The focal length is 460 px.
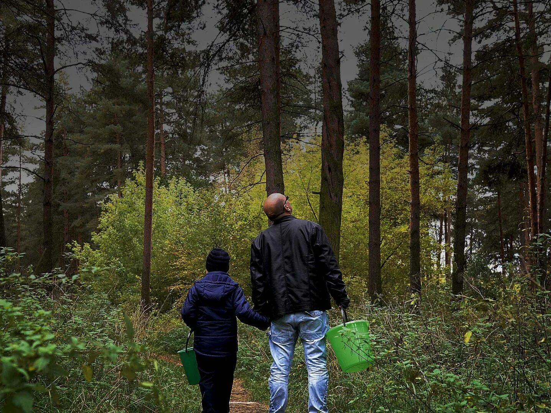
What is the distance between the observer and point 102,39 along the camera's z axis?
11508mm

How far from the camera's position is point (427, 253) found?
19.9 m

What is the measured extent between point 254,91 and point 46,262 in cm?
654

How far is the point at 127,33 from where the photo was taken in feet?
39.7

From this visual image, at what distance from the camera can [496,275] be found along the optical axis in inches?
301

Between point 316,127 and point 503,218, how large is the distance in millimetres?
26160

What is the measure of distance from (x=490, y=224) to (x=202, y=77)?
2975 centimetres

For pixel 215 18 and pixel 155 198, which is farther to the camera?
pixel 155 198

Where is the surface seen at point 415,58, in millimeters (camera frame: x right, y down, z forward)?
(3787, -4020, 12688)

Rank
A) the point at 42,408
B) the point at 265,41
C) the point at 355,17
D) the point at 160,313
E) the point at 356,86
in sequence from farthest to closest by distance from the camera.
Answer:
the point at 356,86, the point at 160,313, the point at 355,17, the point at 265,41, the point at 42,408

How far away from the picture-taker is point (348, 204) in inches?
735

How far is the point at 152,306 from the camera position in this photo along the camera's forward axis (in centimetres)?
1308

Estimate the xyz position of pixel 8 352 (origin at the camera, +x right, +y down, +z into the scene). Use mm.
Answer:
(-2150, 1178, 3582)

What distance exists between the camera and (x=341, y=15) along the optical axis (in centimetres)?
930

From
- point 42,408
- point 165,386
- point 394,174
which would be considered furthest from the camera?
point 394,174

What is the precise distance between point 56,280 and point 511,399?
354cm

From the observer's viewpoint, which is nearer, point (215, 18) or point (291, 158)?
point (215, 18)

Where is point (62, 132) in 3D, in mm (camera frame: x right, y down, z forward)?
(-15437, -5368, 32475)

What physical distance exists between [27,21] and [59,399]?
10640 mm

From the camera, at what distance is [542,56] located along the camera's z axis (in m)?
17.3

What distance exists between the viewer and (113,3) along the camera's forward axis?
1128 cm

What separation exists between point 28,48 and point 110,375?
400 inches
